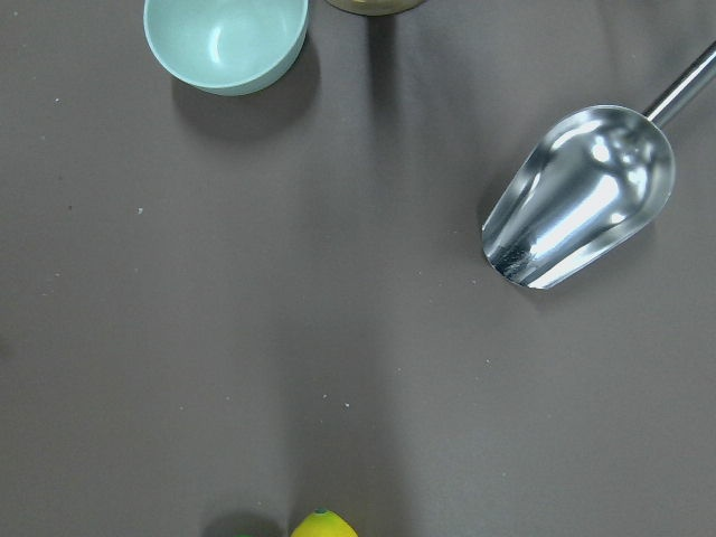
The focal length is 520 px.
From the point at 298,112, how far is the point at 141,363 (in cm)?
25.5

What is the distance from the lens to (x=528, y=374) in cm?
40.3

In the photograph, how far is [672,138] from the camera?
0.407 meters

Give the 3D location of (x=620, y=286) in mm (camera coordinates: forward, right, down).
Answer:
(401, 202, 16)

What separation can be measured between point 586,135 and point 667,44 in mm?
115

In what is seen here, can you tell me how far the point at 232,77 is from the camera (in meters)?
0.452

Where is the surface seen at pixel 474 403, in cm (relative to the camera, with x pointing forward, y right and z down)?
(40.6, 9.0, 10.7)

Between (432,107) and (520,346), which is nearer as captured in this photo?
(520,346)

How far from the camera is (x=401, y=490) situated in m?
0.406

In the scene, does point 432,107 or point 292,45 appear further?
point 432,107

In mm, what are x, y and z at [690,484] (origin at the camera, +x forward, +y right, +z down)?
(380, 245, 161)

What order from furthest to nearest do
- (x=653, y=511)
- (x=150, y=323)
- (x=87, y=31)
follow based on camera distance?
1. (x=87, y=31)
2. (x=150, y=323)
3. (x=653, y=511)

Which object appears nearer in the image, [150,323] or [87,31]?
[150,323]

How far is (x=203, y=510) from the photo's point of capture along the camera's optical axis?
42.4 cm

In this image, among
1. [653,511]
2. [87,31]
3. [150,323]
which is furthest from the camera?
[87,31]

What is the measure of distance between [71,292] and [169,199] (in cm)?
12.1

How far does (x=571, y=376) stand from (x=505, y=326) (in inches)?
2.44

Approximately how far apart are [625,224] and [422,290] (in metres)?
0.158

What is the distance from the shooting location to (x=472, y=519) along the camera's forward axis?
0.398m

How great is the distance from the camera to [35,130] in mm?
479

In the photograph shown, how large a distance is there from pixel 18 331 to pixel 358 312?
0.307 m

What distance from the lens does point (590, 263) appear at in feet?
1.330

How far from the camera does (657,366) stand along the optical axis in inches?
15.41
